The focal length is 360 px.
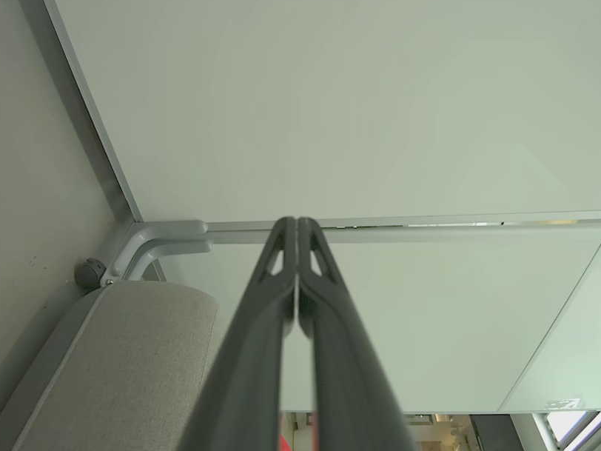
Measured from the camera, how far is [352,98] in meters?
0.674

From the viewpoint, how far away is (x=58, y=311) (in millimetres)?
695

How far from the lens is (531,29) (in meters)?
0.589

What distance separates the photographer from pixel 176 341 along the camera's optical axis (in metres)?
0.591

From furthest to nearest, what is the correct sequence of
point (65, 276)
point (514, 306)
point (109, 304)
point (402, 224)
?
1. point (514, 306)
2. point (402, 224)
3. point (65, 276)
4. point (109, 304)

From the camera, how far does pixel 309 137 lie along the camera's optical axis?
2.383ft

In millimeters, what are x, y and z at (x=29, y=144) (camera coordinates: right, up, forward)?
(-483, 144, 617)

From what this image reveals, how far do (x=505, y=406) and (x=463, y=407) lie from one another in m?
0.156

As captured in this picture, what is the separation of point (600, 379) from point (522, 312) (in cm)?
61.9

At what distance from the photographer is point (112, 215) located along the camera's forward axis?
880 millimetres

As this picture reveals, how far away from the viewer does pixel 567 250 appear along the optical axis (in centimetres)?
92.3

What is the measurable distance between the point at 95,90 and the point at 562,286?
1235mm

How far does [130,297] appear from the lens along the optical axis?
65.3 centimetres

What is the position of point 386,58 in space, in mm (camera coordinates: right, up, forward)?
(152, 293, 626)

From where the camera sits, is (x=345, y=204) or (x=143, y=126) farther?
(x=345, y=204)

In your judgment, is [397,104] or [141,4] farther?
[397,104]

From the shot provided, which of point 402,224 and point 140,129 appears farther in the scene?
point 402,224

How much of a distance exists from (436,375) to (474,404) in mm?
298

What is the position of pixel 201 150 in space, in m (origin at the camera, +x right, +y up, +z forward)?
(-0.205, 0.158, 0.748)

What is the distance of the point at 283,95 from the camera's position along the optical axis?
0.671 meters

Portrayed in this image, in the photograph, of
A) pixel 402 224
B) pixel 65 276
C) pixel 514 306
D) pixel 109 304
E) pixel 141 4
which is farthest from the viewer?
pixel 514 306

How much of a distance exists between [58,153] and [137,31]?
0.956 feet

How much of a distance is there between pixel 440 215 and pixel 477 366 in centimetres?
72.5
